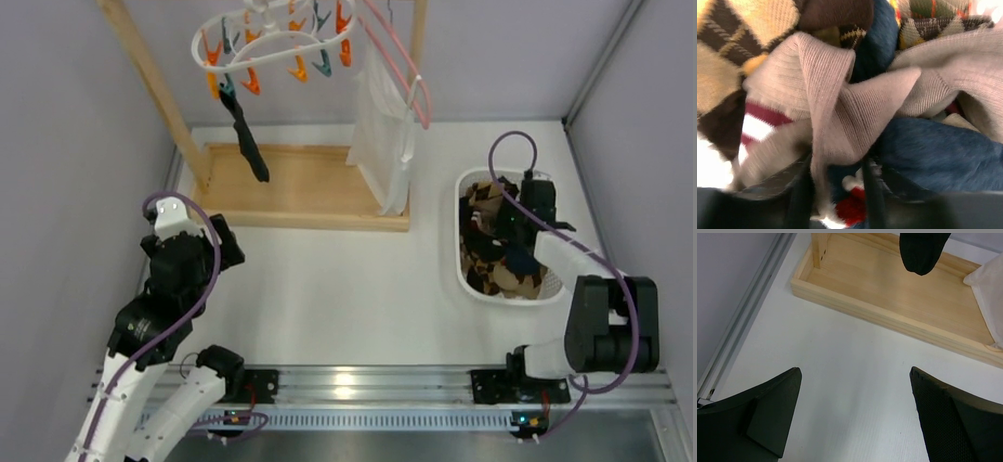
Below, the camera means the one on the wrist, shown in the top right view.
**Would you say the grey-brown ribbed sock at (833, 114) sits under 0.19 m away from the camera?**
yes

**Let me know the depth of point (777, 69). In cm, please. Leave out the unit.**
11.0

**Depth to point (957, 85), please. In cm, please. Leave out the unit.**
10.2

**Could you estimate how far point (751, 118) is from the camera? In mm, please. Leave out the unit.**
125

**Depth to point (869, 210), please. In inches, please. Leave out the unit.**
4.2

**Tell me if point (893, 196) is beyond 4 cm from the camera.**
yes

